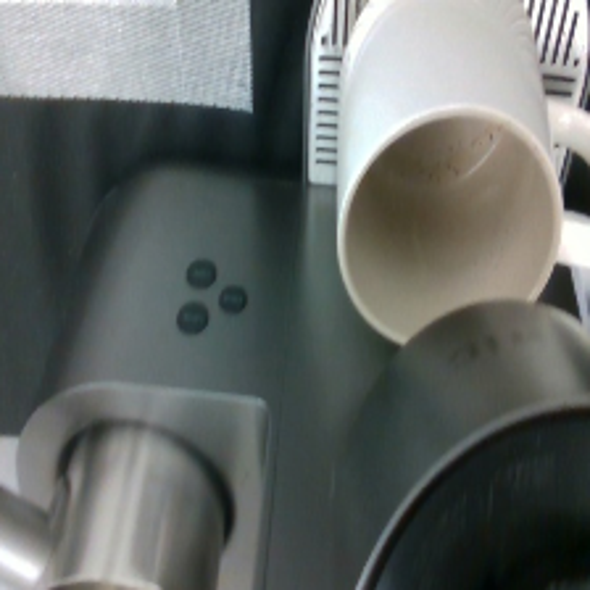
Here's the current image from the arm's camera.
From where the picture was taken, the spot at (x=549, y=138) is about 10.7 inches away.
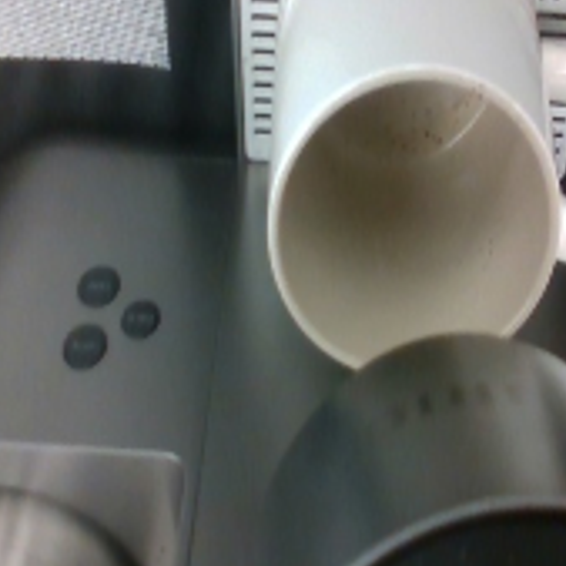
From where the picture was taken, the spot at (x=524, y=205) is about 11.3 inches away.
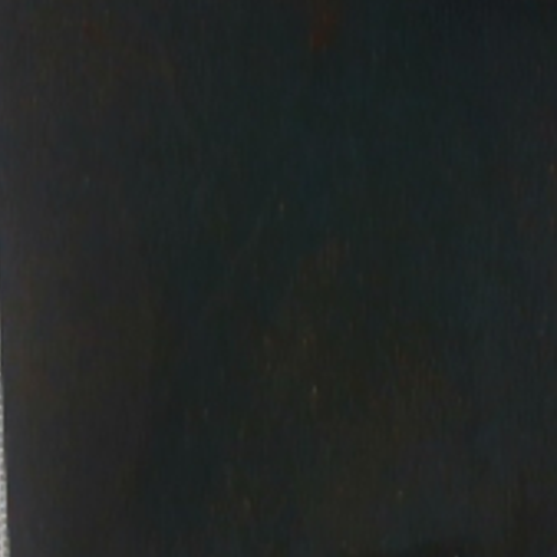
From where the picture was taken, the spot at (x=248, y=80) is about 12.3 inches away.
